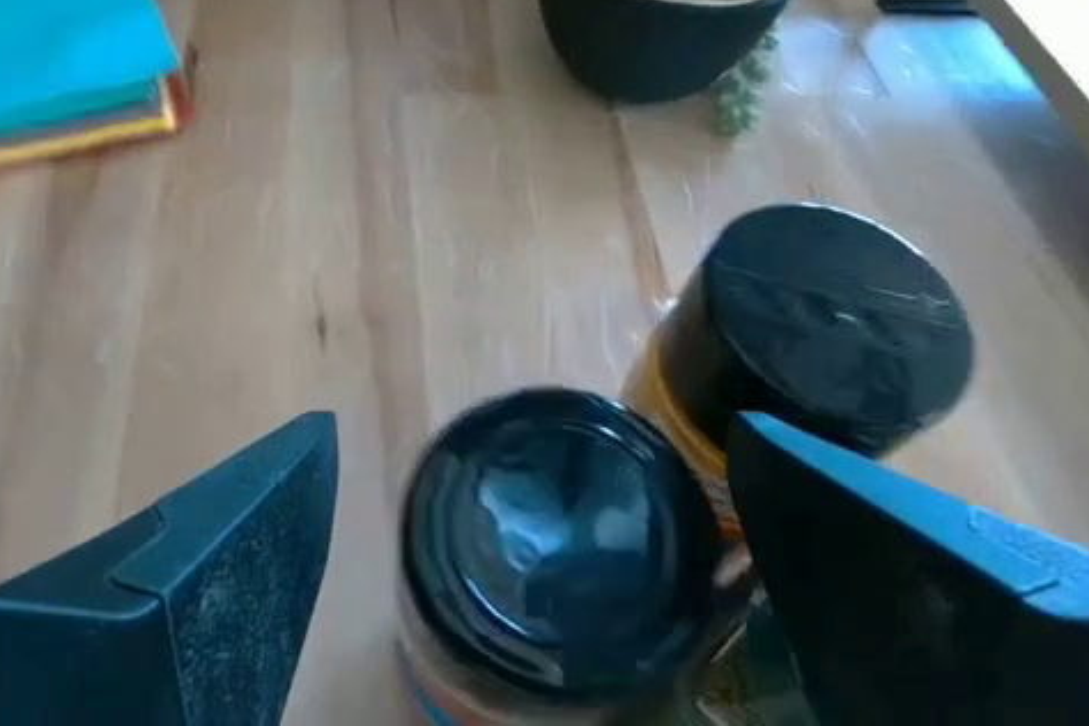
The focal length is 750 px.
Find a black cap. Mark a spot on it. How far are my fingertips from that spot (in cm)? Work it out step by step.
Where the fingertips would meet: at (539, 440), depth ≈ 10.9 cm
Black cap: at (557, 518), depth ≈ 10.3 cm
Ahead = object depth - fingertip depth = 10.3 - 10.9 = -0.6 cm
Right of the fingertips ≈ 0.2 cm
Down from the fingertips ≈ 1.0 cm
Straight-line distance = √(ahead² + right² + down²) = √((-0.6)² + 0.2² + 1.0²) = 1.2 cm
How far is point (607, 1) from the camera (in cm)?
25.9
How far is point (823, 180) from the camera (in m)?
0.295
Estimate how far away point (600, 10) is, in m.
0.265
